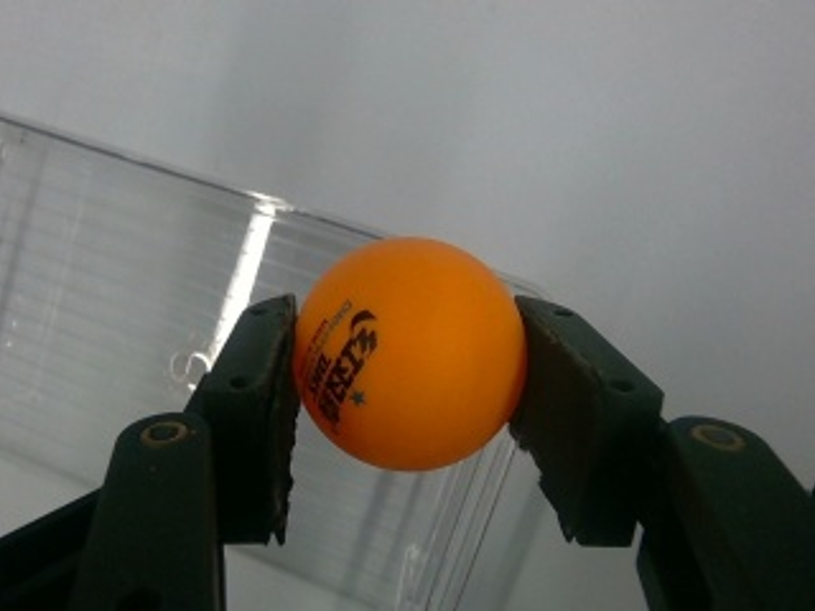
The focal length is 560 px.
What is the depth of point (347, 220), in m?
0.241
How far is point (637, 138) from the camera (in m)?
0.218
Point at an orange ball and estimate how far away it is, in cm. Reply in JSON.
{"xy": [411, 337], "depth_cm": 7.4}
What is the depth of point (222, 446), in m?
0.071
